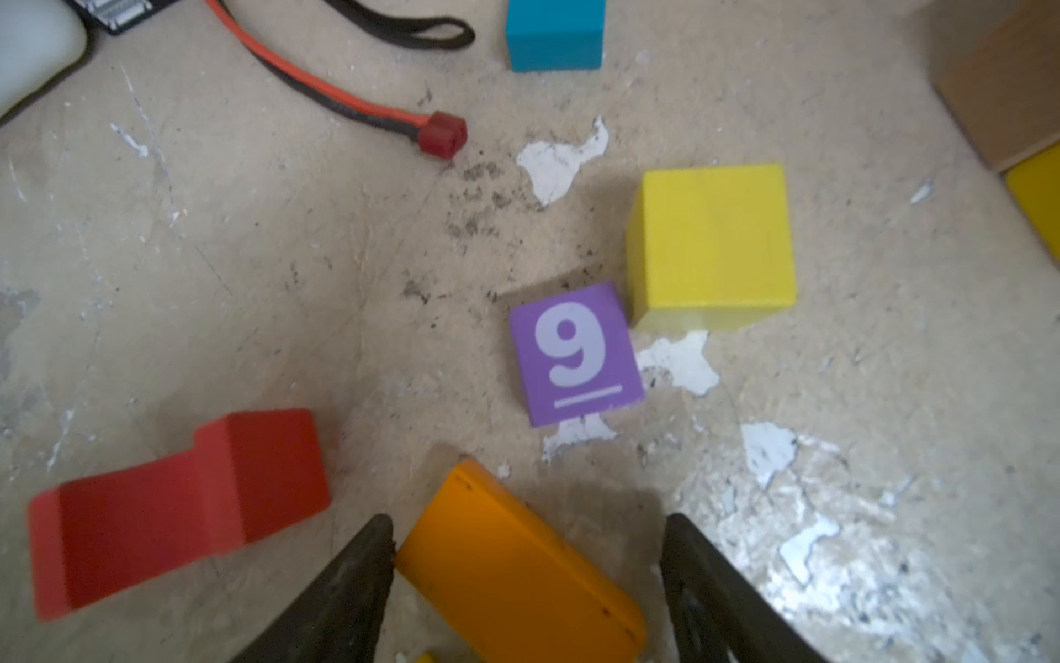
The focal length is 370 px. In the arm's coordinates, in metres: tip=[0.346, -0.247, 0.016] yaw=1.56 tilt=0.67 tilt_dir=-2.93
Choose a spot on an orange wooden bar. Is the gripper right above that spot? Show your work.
Orange wooden bar: at (517, 573)
Spot straight below the gripper: (524, 542)
Error right in the image ≈ -0.001 m
Error up in the image ≈ -0.005 m
Image right, in the arm's axes = (cos(yaw), sin(yaw)) = (cos(1.56), sin(1.56)) = (0.011, 1.000)
Image up, in the arm's axes = (-sin(yaw), cos(yaw)) = (-1.000, 0.011)
Move = error right × image right + error up × image up = -0.001 × (0.011, 1.000) + (-0.005) × (-1.000, 0.011) = (0.005, -0.001) m
Target = tip + move = (0.346, -0.247) + (0.005, -0.001) = (0.351, -0.248) m
Length of the move = √(0.005² + (-0.001)²) = 0.005 m
Lined up (within 0.02 m)? 0.005 < 0.02, so yes
